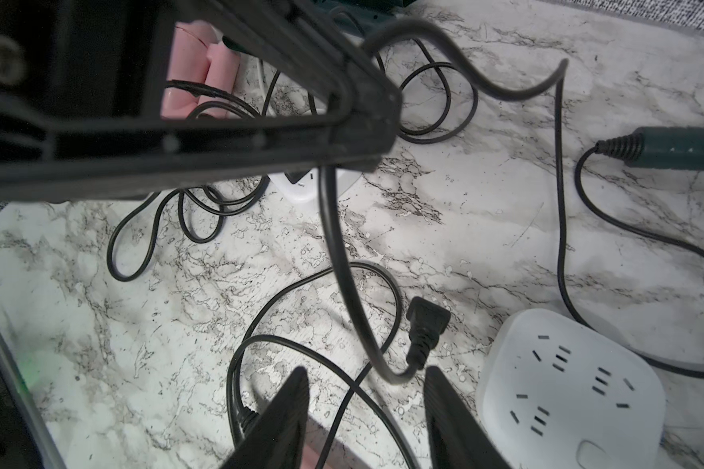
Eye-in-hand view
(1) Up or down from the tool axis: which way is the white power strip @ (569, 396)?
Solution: Down.
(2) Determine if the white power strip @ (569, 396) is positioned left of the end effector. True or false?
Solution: False.
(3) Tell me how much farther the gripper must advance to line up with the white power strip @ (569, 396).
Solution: 5.6 cm.
